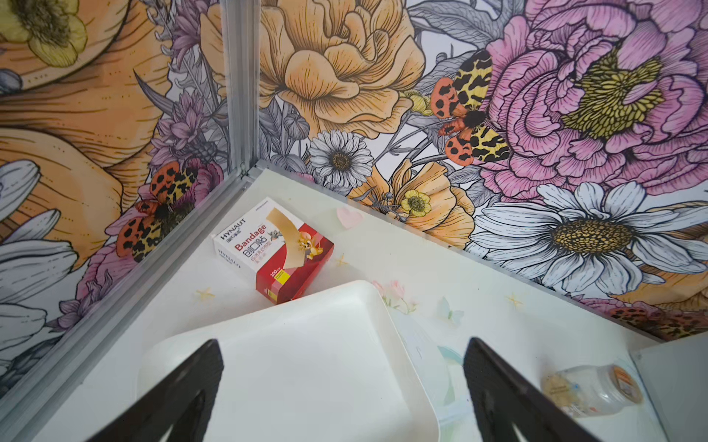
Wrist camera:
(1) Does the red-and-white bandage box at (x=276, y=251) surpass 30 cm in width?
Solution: no
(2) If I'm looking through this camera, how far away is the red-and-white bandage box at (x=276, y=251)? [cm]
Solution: 33.9 cm
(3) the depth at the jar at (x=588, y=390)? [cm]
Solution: 31.5 cm
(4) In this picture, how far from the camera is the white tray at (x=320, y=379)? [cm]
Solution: 29.5 cm
